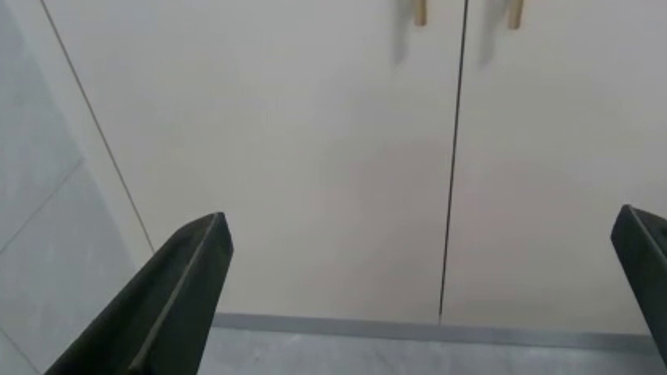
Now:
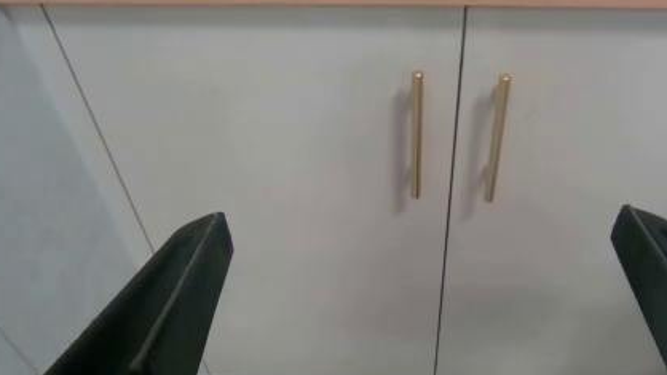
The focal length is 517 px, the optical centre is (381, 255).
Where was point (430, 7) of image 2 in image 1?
out of view
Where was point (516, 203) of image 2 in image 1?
[546, 44]
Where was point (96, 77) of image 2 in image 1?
out of view
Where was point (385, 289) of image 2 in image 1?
[383, 180]
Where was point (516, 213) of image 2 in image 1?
[546, 59]
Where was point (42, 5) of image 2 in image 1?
out of view
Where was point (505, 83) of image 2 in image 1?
out of view
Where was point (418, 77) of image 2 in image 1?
out of view
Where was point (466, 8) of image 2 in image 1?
out of view
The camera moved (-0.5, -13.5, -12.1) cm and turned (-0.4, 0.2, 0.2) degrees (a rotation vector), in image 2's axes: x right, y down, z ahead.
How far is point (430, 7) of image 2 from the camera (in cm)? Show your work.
In image 1: out of view, so can't triangulate
Depth ≈ 43.5 cm
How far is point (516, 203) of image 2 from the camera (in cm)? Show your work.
In image 1: (546, 44)
Lens distortion: small
Corrected for the turn = (546, 44) rotated by (0.4, -0.2, -0.2) degrees = (544, 39)
Disparity in y = 39 - 203 = -164 px
Pixels from centre = 39 - 255 = -216 px
Depth = (focal length * move down - pixels from centre * move ahead) / disparity = (517 * (-13.5) - (-216) * (-12.1)) / (-164) = (-6979.5 - 2613.6) / (-164) = -9593.1 / (-164) = 58.5 cm
